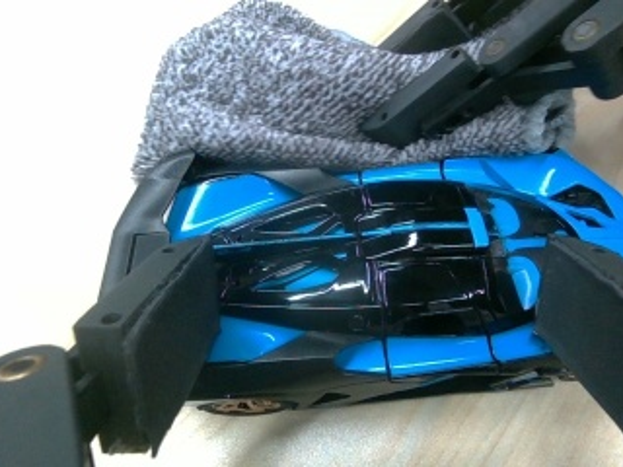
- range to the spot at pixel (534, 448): 0.106 metres
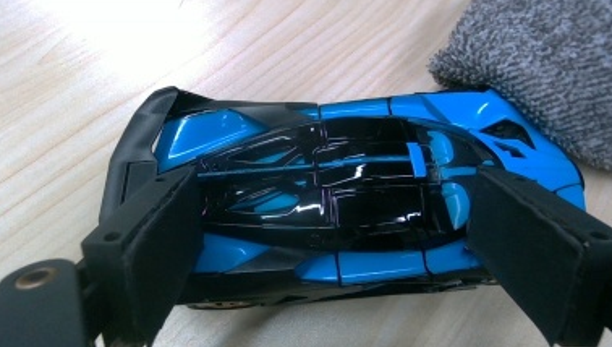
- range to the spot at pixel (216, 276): 0.088 metres
